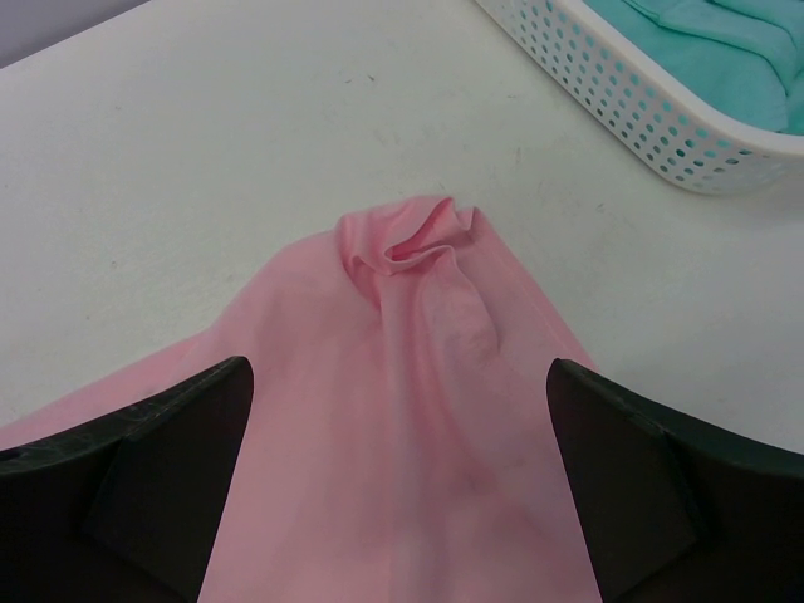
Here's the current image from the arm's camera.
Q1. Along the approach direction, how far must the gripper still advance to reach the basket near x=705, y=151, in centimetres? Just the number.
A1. 15.2

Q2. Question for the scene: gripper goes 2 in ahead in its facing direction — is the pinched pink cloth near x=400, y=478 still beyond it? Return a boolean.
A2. false

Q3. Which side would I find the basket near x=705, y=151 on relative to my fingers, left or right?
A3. right

